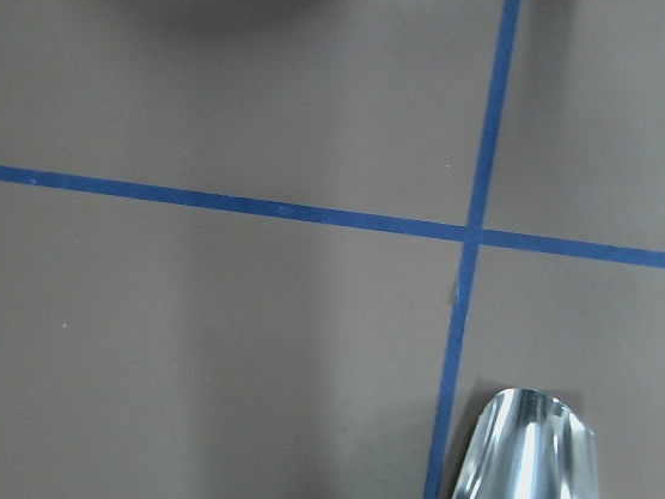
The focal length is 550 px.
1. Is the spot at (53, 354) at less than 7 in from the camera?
No
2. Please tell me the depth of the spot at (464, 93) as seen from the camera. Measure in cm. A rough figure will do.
Roughly 34 cm.
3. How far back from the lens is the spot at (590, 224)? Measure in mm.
About 344 mm from the camera.
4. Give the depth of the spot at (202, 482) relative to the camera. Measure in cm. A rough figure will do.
Roughly 38 cm from the viewpoint.
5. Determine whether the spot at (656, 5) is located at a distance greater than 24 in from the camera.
No
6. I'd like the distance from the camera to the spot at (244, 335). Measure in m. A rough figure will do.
0.37 m.
